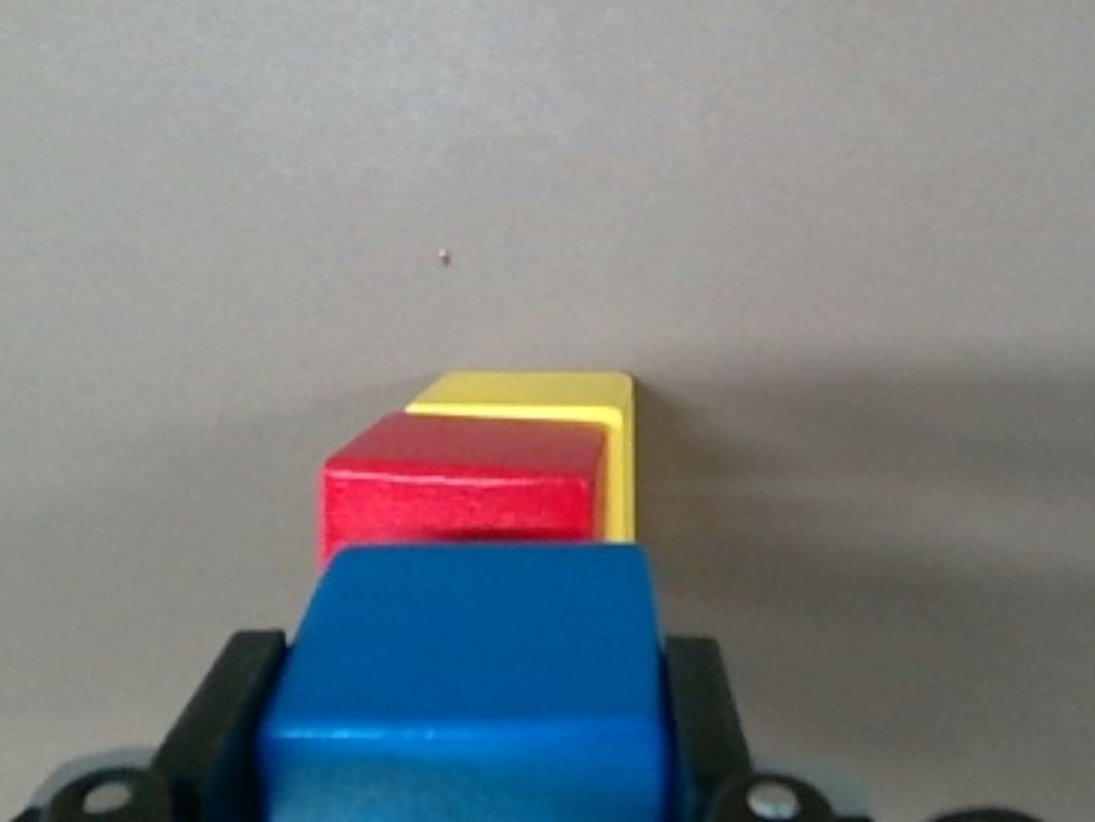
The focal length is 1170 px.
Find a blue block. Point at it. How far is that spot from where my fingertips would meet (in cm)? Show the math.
Where the fingertips would meet: at (481, 702), depth: about 16.4 cm
Blue block: at (467, 733), depth: about 13.0 cm
Forward = object depth - fingertip depth = 13.0 - 16.4 = -3.4 cm
Right of the fingertips: about 0.1 cm
Down from the fingertips: about -0.9 cm
Straight-line distance = sqrt(forward^2 + right^2 + down^2) = sqrt((-3.4)^2 + 0.1^2 + (-0.9)^2) = 3.5 cm
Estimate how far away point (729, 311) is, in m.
0.295
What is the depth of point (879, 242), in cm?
29.0
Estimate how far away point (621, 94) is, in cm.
29.3
